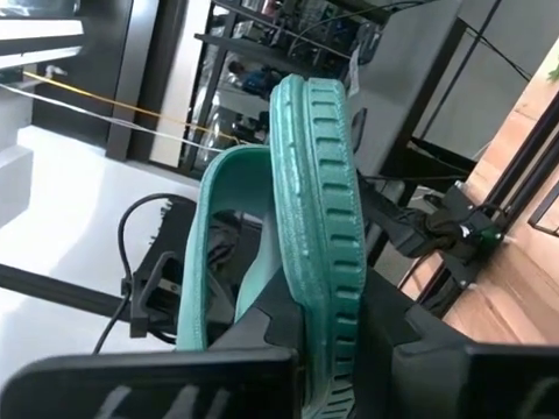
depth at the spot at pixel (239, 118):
346.7 centimeters
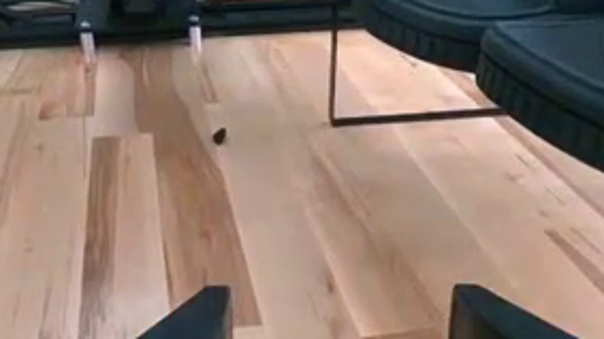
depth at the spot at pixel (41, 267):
37.7 centimeters
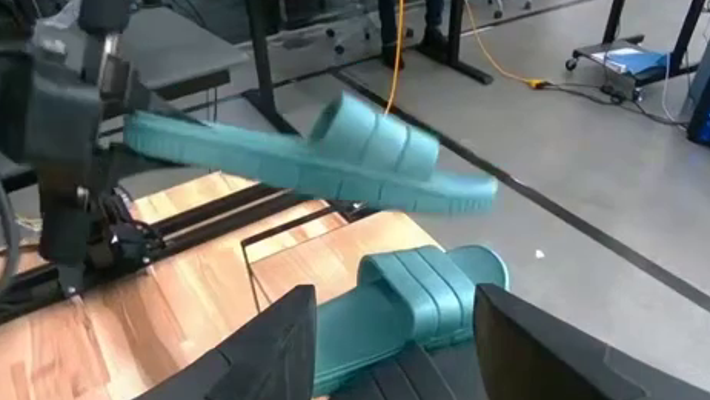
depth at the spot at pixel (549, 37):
380.4 centimeters
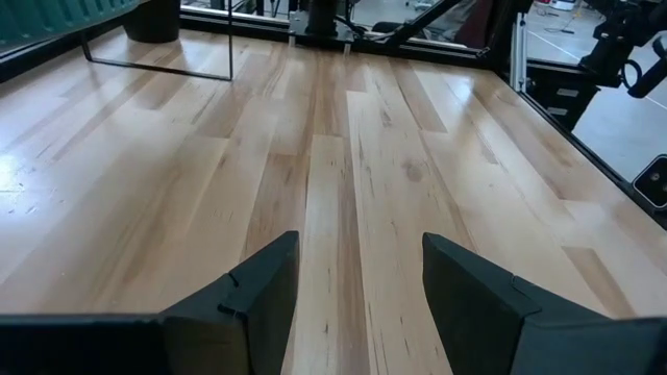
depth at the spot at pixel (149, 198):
27.8 centimeters
